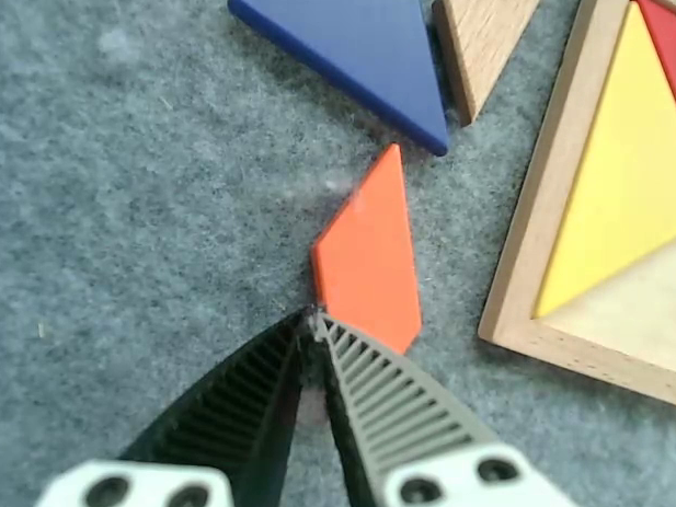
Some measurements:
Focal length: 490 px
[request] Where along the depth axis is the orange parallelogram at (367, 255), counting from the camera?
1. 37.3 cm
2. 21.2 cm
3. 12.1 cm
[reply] 3
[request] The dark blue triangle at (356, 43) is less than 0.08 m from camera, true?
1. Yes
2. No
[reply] 2
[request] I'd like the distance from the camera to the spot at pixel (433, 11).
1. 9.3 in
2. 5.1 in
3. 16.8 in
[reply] 2
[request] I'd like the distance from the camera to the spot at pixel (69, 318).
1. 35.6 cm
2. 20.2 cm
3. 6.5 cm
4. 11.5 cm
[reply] 4
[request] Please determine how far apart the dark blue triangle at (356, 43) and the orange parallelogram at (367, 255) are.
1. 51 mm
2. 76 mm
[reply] 1
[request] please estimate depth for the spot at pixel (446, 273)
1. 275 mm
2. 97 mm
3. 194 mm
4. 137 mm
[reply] 4
